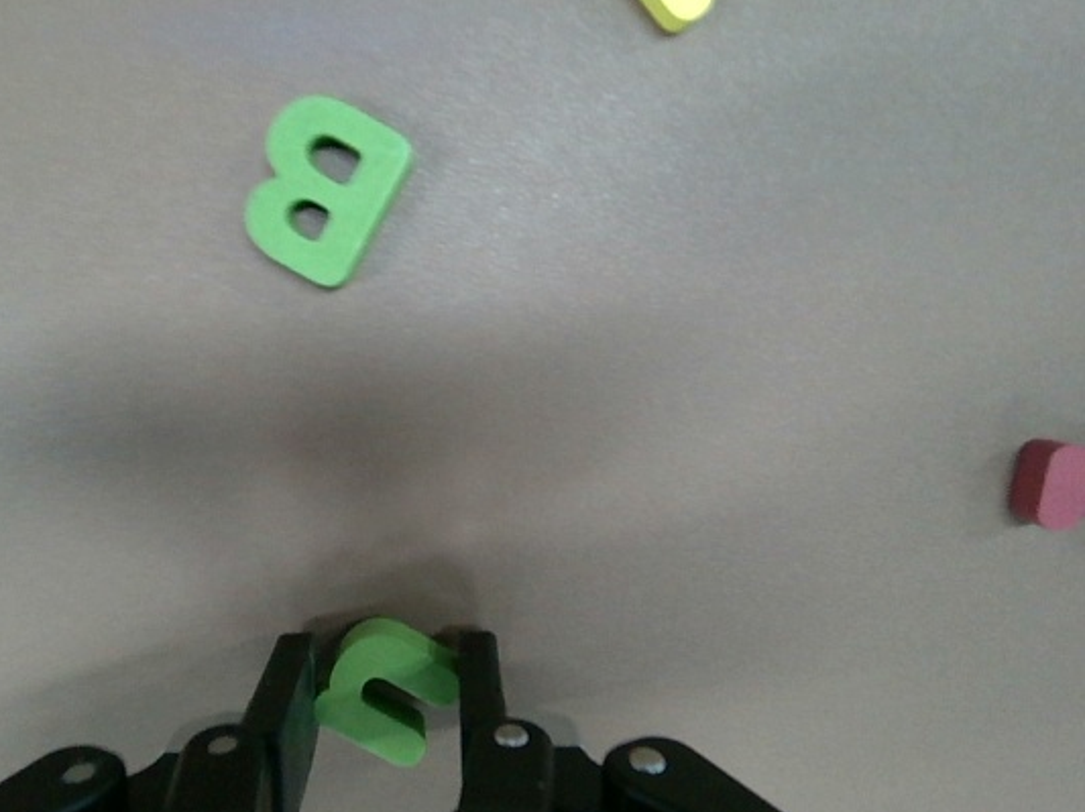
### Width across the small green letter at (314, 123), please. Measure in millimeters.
About 22 mm, judging by the image.

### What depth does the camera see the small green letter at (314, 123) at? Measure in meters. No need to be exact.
Roughly 0.14 m.

